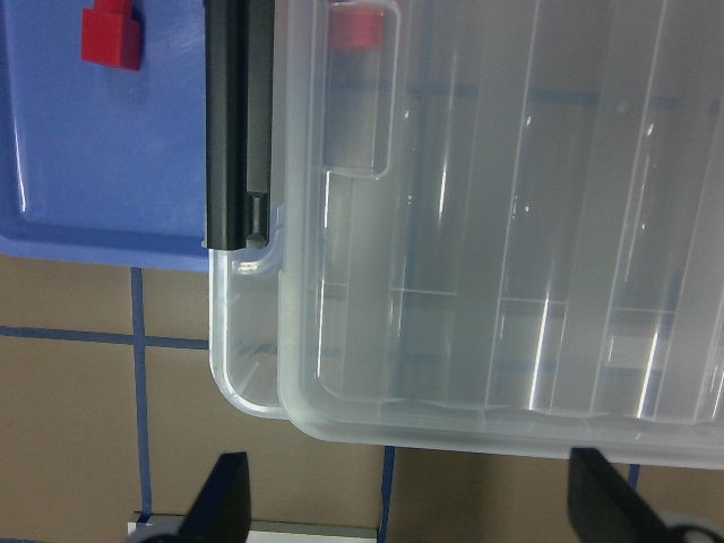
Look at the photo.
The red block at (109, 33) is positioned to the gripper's left.
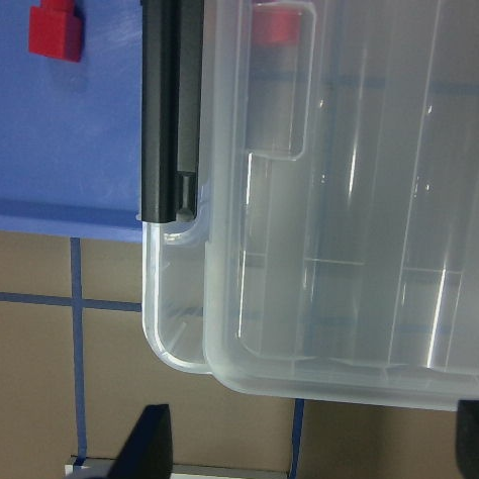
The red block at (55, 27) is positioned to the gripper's left.
